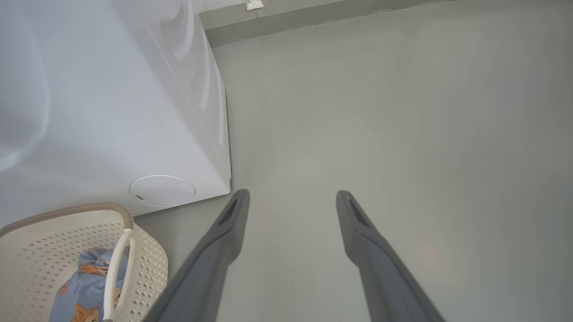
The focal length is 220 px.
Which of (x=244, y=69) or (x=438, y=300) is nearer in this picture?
(x=438, y=300)

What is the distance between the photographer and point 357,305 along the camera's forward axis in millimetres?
308

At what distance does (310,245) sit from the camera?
1.191 feet

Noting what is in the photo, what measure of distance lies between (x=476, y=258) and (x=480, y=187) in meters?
0.128

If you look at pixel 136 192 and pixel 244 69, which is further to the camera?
pixel 244 69

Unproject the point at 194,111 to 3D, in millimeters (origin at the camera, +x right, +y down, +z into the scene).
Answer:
(-131, -71, 323)

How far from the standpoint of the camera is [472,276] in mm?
304

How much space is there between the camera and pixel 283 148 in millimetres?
490

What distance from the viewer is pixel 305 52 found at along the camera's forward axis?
2.309 feet

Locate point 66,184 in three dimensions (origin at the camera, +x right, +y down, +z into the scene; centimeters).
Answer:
(-32.8, 3.6, 32.3)

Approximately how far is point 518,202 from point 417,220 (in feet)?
0.565

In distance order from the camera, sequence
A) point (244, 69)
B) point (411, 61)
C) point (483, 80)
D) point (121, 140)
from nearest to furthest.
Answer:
point (121, 140) < point (483, 80) < point (411, 61) < point (244, 69)

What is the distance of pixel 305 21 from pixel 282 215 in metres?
0.730

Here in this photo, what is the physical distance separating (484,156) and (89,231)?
0.708 metres

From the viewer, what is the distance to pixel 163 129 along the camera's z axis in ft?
0.919

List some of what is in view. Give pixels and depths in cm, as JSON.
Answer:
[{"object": "round cover", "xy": [162, 191], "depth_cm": 37.9}, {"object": "basket", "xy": [36, 250], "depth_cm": 35.1}, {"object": "clothes", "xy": [81, 294], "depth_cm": 31.0}, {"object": "washing machine", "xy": [111, 111], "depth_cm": 24.7}]

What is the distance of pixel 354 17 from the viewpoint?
80.0 cm

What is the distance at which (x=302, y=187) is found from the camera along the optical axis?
42.7 cm
